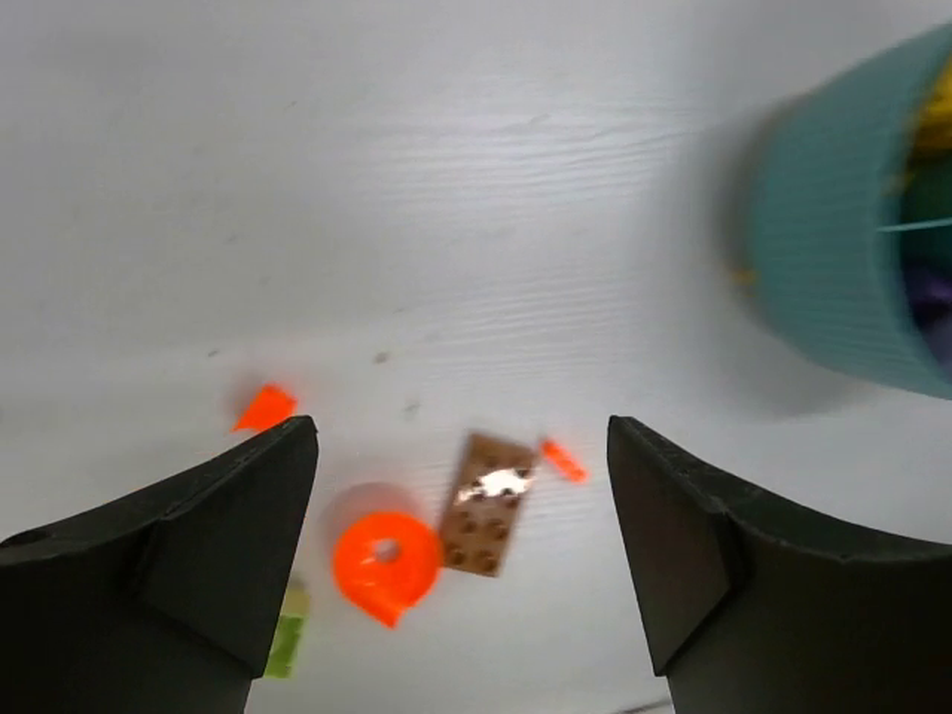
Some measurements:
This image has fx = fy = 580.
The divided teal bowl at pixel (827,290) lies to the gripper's right.
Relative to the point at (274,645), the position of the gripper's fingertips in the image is higher.
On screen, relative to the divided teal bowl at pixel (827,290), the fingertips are lower.
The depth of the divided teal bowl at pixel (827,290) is 221 mm.
